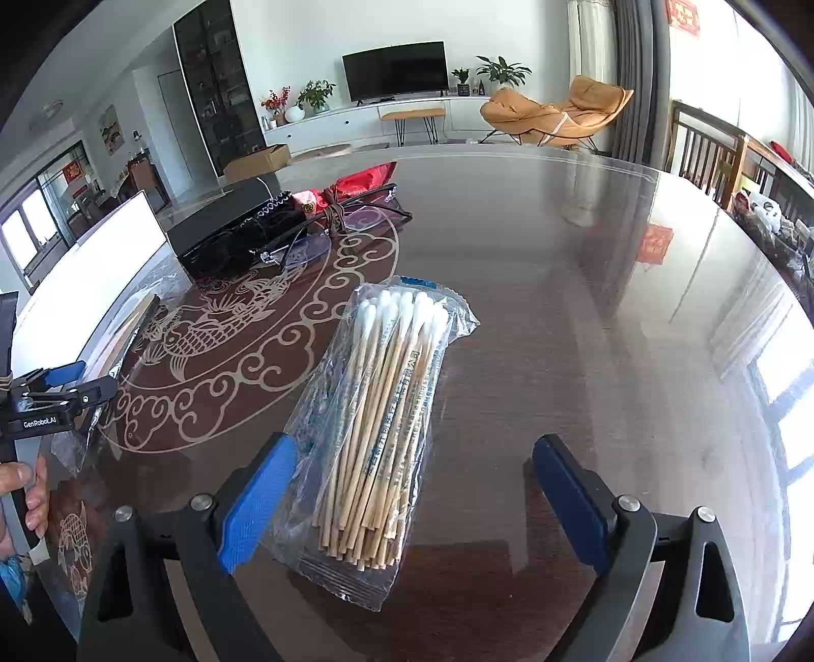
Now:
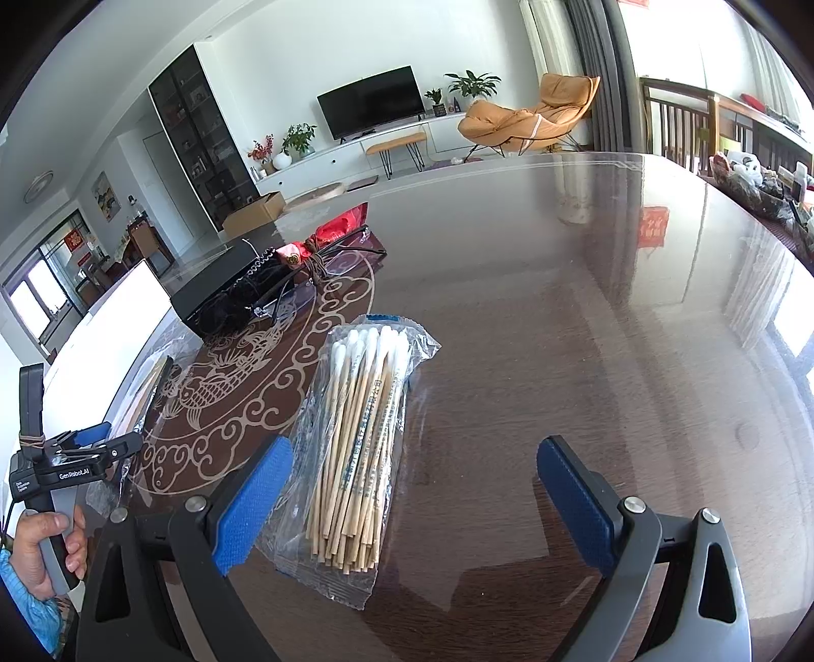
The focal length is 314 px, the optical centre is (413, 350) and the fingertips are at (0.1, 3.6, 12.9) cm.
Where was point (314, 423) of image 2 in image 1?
[332, 391]
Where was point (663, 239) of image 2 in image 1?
[662, 258]
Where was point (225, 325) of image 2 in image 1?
[225, 266]
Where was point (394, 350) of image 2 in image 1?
[431, 320]
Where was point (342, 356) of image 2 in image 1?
[372, 318]
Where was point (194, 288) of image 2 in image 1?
[194, 225]
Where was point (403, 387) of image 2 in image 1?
[440, 362]
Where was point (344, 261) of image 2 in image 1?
[364, 218]
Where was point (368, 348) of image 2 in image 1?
[403, 313]
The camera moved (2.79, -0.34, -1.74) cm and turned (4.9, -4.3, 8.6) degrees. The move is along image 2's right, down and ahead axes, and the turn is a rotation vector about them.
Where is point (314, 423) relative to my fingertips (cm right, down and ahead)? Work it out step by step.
Match in image 1: (332, 391)
Lens distortion: small
With the camera's turn undone = (332, 391) rotated by (-4.9, 4.3, -8.6) degrees = (365, 428)
Shift in x = 365 - 314 = 51 px
Pixels from centre = 365 - 413 = -48 px
Depth = (focal length * move right - pixels from centre * move ahead) / shift = (314 * 2.79 - (-48) * (-1.74)) / 51 = (876.06 - 83.52) / 51 = 792.54 / 51 = 15.5 cm
Right of the camera: about -5.1 cm
Down from the camera: about 3.8 cm
From the fingertips = (right, down, depth) - fingertips = (-5.1, 3.8, 15.5) - (0.1, 3.6, 12.9) = (-5.2, 0.2, 2.6) cm
Between the fingers? no
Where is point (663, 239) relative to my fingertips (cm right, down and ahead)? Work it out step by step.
Match in image 1: (662, 258)
Lens distortion: too large to triangulate
Estimated depth: about 19.3 cm
Right of the camera: about 21.5 cm
Down from the camera: about -9.5 cm
From the fingertips = (right, down, depth) - fingertips = (21.5, -9.5, 19.3) - (0.1, 3.6, 12.9) = (21.4, -13.1, 6.4) cm
Between the fingers? no
